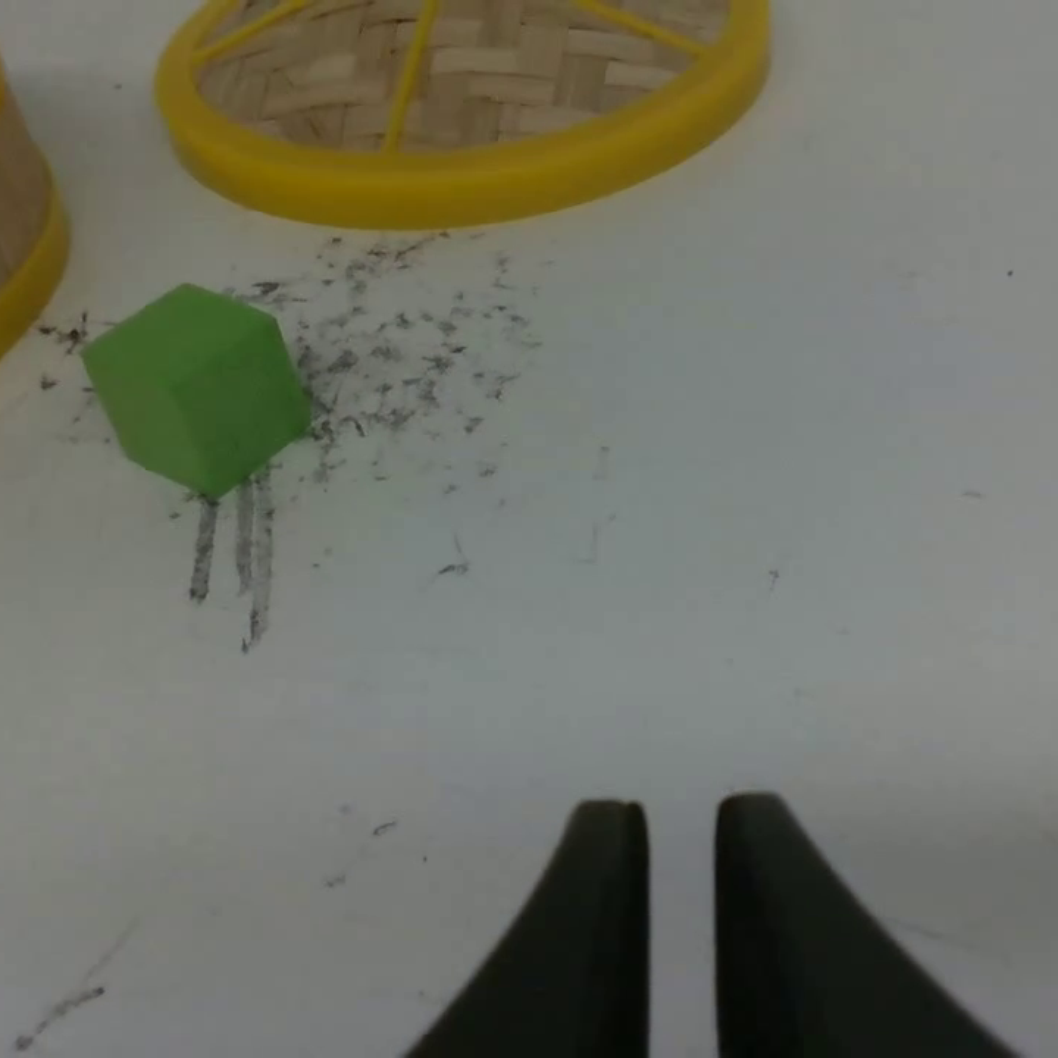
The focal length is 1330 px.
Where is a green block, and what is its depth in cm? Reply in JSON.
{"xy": [203, 398], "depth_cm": 31.1}
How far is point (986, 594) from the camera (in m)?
0.280
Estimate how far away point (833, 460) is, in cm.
31.5
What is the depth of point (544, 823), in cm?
24.9
